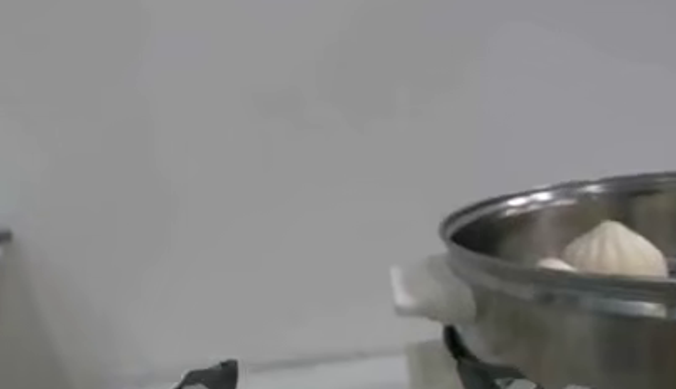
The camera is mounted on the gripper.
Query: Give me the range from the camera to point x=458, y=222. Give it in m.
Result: approximately 0.400 metres
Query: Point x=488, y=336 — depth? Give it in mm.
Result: approximately 300 millimetres
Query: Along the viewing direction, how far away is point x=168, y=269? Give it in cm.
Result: approximately 66.9 centimetres
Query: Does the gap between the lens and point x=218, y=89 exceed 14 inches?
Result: yes
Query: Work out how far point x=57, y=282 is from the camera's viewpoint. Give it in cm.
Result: approximately 66.5 centimetres
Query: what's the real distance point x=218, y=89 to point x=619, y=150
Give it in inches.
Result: approximately 18.7 inches
